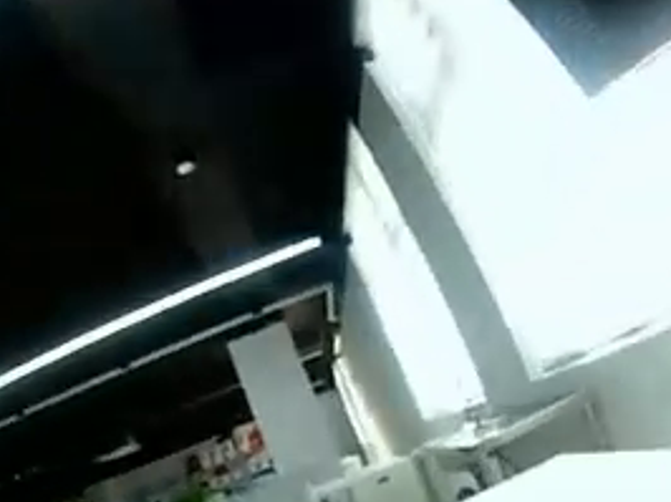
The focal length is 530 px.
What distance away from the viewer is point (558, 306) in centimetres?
164.3

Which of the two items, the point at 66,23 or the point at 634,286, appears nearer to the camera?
the point at 634,286

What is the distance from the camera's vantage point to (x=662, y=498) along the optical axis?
449 mm

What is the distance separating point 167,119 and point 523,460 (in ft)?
7.303

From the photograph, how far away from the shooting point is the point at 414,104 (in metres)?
2.290

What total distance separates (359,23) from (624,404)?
2.108 meters

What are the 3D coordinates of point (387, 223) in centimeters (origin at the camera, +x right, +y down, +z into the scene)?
(33.4, -18.5, 346.8)

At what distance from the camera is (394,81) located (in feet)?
7.892

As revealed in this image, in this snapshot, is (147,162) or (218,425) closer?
(147,162)

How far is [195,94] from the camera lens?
8.352 feet

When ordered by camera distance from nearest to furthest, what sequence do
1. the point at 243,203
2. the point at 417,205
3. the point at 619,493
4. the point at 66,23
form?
1. the point at 619,493
2. the point at 66,23
3. the point at 417,205
4. the point at 243,203

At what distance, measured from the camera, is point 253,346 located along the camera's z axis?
4.995 metres

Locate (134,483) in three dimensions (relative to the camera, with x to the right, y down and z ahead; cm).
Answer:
(-189.5, 213.4, 443.1)

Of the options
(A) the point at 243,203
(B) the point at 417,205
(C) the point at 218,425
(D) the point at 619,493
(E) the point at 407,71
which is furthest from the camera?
(C) the point at 218,425

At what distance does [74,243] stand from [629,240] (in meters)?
2.875

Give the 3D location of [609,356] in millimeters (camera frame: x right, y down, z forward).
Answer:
(793, 260, 1380)

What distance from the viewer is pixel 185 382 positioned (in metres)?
5.022

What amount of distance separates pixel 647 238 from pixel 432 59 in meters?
1.121

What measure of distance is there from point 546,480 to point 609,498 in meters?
0.257

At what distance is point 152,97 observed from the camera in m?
2.430

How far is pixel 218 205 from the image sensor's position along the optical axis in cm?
334.9

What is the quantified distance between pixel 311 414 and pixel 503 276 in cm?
315.9

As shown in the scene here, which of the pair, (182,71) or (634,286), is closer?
(634,286)
